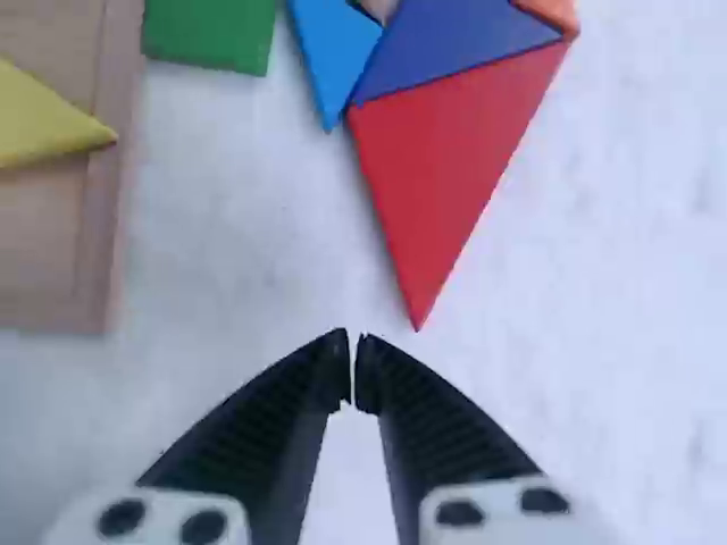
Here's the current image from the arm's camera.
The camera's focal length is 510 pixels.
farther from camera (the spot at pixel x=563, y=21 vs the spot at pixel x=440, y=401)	the spot at pixel x=563, y=21
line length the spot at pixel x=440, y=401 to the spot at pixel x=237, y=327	8.4 cm
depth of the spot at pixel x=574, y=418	17.2 cm
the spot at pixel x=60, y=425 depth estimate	16.2 cm
